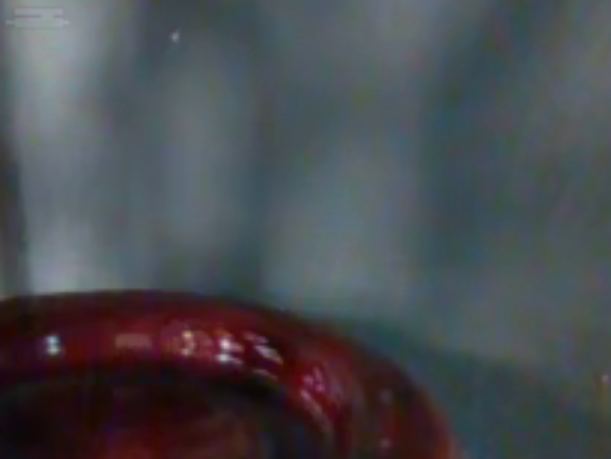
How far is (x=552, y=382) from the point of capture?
0.382 ft

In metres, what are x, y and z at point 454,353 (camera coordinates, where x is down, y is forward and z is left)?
(0.014, 0.116, -0.016)

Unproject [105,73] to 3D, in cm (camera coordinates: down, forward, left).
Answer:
(-1.8, 10.9, 2.3)

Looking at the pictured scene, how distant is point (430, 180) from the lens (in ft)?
0.36

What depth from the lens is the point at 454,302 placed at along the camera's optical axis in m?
0.11

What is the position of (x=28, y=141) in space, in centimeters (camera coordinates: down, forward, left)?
(-1.1, 11.2, 3.3)

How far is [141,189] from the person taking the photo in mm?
113

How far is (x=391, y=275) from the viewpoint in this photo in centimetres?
11.4

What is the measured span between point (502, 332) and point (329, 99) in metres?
0.03

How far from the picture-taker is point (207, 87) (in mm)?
109

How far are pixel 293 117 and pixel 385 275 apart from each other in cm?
2.1

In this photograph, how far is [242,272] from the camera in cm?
11.5

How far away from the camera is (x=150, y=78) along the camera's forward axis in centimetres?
10.9

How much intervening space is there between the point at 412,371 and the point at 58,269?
44 mm

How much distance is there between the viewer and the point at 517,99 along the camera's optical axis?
108 millimetres

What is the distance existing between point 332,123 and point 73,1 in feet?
0.10

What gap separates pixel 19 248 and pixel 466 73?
0.180 ft

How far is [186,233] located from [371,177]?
0.02 metres
